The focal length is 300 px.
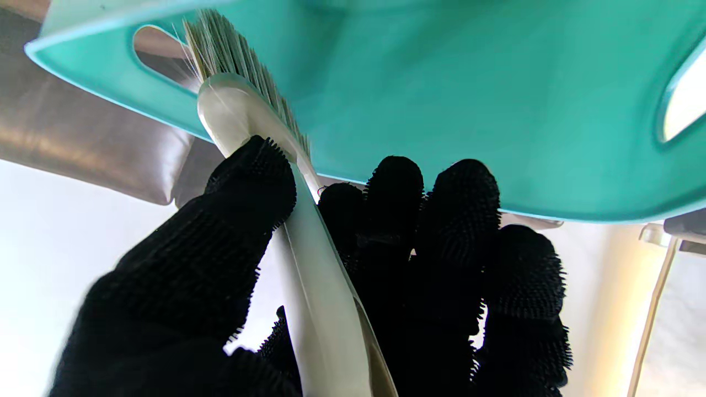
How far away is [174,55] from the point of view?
1.261 ft

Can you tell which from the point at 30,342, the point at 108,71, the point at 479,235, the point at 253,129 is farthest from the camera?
the point at 30,342

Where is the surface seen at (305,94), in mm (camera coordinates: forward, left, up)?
(218, 29, 84)

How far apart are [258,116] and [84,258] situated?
0.399 metres

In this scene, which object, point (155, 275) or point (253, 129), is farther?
point (253, 129)

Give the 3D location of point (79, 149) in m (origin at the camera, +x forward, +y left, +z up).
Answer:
(0.375, 0.334, 0.078)

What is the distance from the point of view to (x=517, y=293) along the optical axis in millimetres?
83

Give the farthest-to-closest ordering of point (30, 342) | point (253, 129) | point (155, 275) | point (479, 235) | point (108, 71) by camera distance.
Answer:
point (30, 342)
point (108, 71)
point (253, 129)
point (479, 235)
point (155, 275)

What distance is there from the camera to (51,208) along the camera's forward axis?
1.223ft

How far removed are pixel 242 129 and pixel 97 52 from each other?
9.5cm

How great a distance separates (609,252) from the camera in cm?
43.0

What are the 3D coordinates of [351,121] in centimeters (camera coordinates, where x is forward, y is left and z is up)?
(21.8, -0.5, 6.5)

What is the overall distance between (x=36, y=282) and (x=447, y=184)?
20.05 inches

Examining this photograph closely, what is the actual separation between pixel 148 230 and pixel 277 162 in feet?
1.226

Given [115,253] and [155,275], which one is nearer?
[155,275]

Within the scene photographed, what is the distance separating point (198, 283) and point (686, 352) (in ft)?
2.171

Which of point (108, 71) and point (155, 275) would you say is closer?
point (155, 275)

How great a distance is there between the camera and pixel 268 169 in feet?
0.279

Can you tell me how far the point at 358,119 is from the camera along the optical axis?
0.217 metres

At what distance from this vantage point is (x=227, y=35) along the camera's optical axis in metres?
0.129

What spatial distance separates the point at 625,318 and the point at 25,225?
0.816m

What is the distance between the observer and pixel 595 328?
0.426m

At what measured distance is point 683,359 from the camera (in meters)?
0.420
